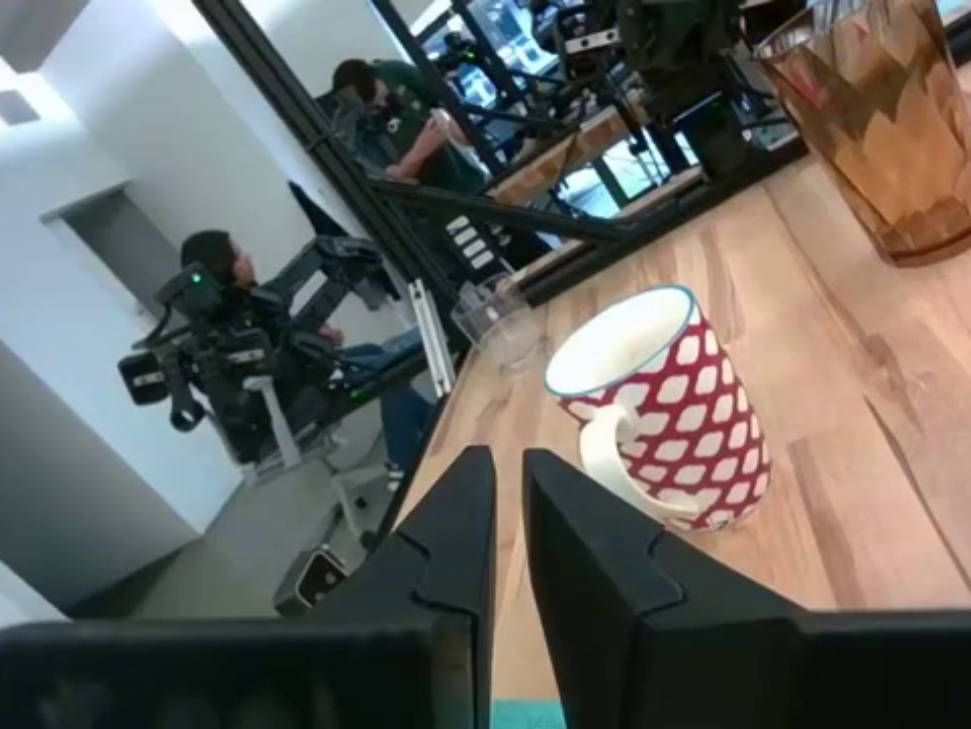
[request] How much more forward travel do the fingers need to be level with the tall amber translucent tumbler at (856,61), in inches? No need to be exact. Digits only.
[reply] 11
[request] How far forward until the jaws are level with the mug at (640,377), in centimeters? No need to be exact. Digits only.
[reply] 17
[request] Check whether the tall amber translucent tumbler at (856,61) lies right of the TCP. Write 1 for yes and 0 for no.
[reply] 1
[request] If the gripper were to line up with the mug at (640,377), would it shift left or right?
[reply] right
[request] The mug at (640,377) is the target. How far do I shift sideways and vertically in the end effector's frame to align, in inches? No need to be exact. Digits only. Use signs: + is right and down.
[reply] 3, 2
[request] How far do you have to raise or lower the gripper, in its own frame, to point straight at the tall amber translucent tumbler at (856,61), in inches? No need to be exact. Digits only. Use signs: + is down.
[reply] -3
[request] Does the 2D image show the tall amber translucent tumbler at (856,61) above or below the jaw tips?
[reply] above
